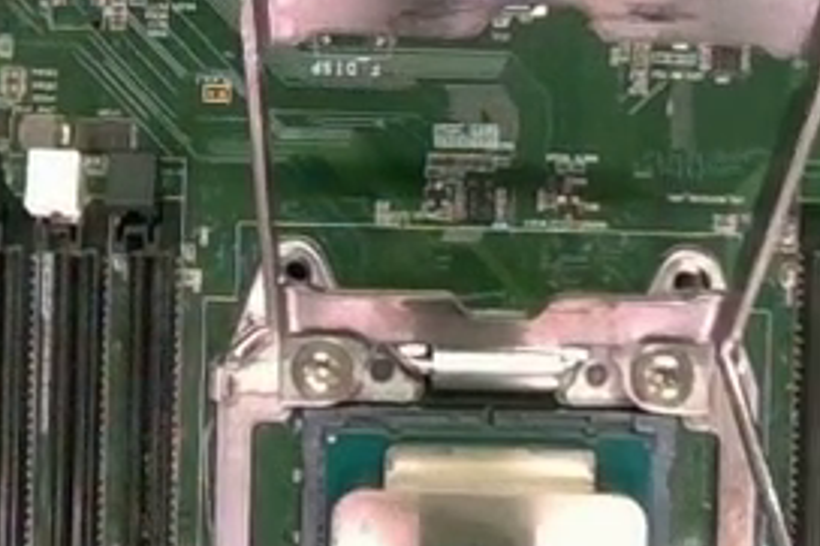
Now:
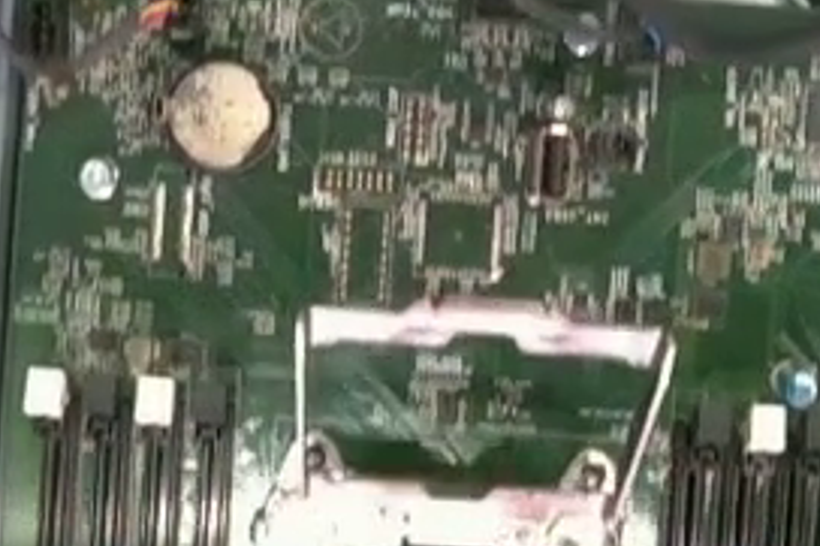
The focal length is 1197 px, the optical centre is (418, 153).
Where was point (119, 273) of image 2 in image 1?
[7, 27]
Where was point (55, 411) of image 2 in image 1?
out of view
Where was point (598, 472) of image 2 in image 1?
[698, 280]
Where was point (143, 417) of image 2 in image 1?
[39, 209]
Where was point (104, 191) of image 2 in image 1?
out of view
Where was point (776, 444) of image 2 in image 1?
out of view
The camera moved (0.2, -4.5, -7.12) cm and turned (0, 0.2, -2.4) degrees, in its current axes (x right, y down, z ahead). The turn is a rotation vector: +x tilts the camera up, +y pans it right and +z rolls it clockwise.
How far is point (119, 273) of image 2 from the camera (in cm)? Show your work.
Match in image 1: (7, 27)
Lens distortion: small
Without the rotation = (7, 27) rotated by (0, -0.2, 2.4) degrees = (8, 10)
Shift in y = 10 - 273 = -263 px
Pixels from centre = 10 - 153 = -143 px
Depth = (focal length * move down - pixels from centre * move ahead) / shift = (1197 * (-4.5) - (-143) * (-7.12)) / (-263) = (-5386.5 - 1018.16) / (-263) = -6404.66 / (-263) = 24.4 cm
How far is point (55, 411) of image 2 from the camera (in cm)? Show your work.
Match in image 1: out of view, so can't triangulate
Depth ≈ 22.4 cm
